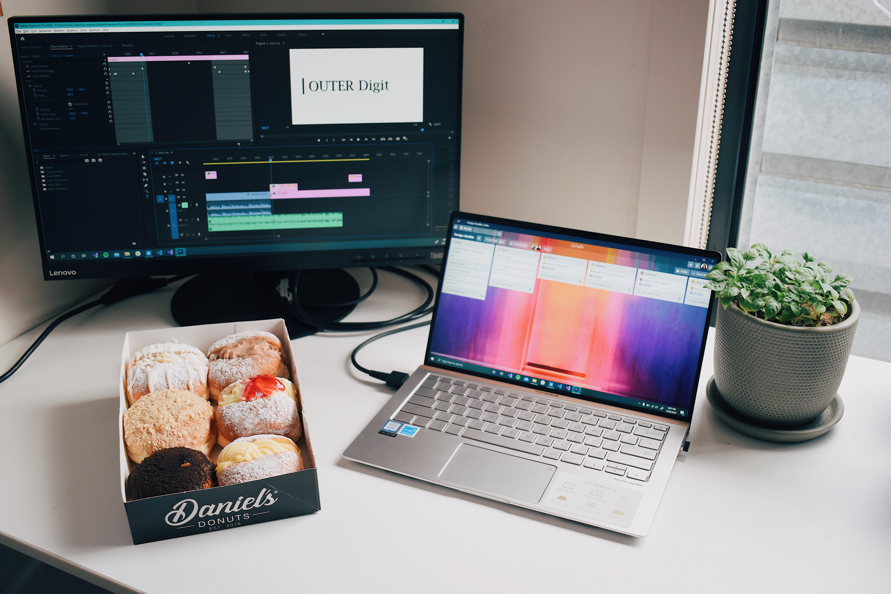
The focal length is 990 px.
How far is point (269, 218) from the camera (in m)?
1.192
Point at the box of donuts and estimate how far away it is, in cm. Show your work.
Pixel: (213, 430)
Opposite edges: (209, 530), (215, 325)
Size in pixels = sqrt((215 - 209)^2 + (530 - 325)^2) = 205 px
Physical size ≈ 19.6 cm
Depth = focal length * physical size / size in pixels = 990 * 19.6 / 205 = 94.7 cm
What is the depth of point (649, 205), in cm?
125.4
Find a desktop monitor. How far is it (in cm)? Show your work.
Pixel: (240, 142)
Opposite edges: (27, 142), (458, 138)
Size in pixels = sqrt((458 - 27)^2 + (142 - 138)^2) = 431 px
Physical size ≈ 50.2 cm
Depth = focal length * physical size / size in pixels = 990 * 50.2 / 431 = 115.3 cm
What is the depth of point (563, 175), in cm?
131.1
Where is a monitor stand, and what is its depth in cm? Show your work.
Pixel: (263, 298)
Opposite edges: (170, 302), (357, 295)
Size in pixels = sqrt((357 - 170)^2 + (302 - 295)^2) = 187 px
Physical size ≈ 23.9 cm
Depth = focal length * physical size / size in pixels = 990 * 23.9 / 187 = 126.5 cm
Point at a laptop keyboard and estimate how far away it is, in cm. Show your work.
Pixel: (536, 426)
Opposite edges: (408, 399), (657, 452)
Size in pixels = sqrt((657 - 408)^2 + (452 - 399)^2) = 255 px
Physical size ≈ 25.7 cm
Depth = focal length * physical size / size in pixels = 990 * 25.7 / 255 = 99.8 cm
